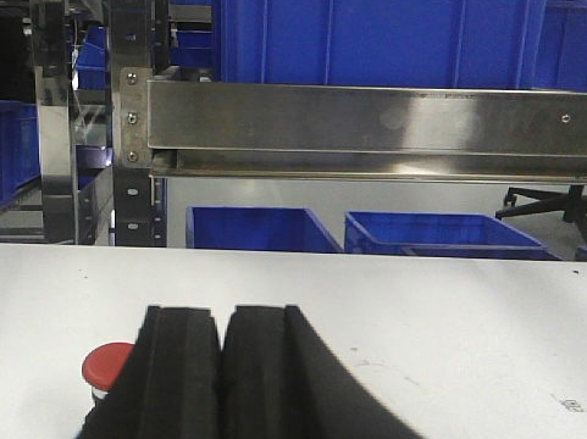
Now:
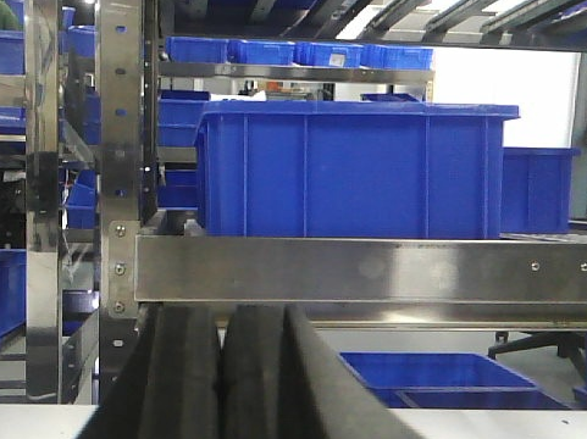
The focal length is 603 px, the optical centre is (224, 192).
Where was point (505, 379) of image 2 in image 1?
[511, 239]
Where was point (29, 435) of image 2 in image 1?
[48, 272]
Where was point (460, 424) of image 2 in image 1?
[470, 272]
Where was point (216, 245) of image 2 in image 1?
[232, 92]
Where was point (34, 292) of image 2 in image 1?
[46, 139]
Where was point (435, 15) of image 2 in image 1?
out of view
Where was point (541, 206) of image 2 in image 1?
[572, 64]
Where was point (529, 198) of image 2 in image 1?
[561, 55]
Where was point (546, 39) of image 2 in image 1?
out of view
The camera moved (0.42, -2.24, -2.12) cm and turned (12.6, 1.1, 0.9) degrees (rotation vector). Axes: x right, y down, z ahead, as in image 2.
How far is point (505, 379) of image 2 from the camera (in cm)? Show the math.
Match in image 1: (511, 239)
Lens distortion: small
Corrected for the turn = (511, 239) rotated by (-12.6, -1.1, -0.9) degrees = (510, 371)
Disparity in y = 371 - 379 = -8 px, too small to triangulate
Depth by eye ~ 148.2 cm
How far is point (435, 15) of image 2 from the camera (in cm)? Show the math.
Match in image 1: out of view, so can't triangulate
Depth by eye ~ 151.6 cm
